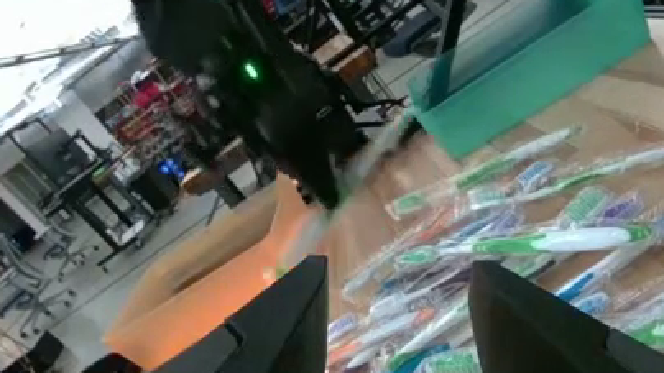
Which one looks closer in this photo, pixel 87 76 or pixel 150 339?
pixel 150 339

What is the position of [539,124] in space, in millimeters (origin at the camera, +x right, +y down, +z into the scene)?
(203, -61, 510)

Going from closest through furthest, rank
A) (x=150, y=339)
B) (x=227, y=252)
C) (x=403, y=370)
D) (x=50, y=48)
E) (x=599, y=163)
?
1. (x=403, y=370)
2. (x=599, y=163)
3. (x=150, y=339)
4. (x=227, y=252)
5. (x=50, y=48)

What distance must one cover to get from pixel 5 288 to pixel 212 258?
4001 mm

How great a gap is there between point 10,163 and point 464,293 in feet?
14.443

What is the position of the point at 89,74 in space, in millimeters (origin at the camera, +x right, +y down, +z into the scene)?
(-1771, -816, 3997)

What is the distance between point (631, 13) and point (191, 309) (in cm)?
55.4

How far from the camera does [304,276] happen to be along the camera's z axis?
0.095 meters

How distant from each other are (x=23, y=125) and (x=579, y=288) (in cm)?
442.8

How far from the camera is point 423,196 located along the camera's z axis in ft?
1.780

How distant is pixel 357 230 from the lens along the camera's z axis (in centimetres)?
57.5

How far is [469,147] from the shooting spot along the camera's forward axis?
1.841 ft

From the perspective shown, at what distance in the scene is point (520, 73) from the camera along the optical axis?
1.742ft

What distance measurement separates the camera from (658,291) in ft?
0.898

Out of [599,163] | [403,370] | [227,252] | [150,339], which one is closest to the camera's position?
[403,370]

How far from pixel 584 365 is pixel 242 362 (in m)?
0.042

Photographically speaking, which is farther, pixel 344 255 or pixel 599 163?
pixel 344 255

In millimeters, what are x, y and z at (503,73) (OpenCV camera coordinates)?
(174, -114, 532)

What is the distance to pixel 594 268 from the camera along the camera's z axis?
309 mm

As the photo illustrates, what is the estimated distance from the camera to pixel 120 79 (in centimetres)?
404.3

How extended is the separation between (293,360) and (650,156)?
37.3 cm

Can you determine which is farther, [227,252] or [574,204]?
[227,252]

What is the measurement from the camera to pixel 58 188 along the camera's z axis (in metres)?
4.119
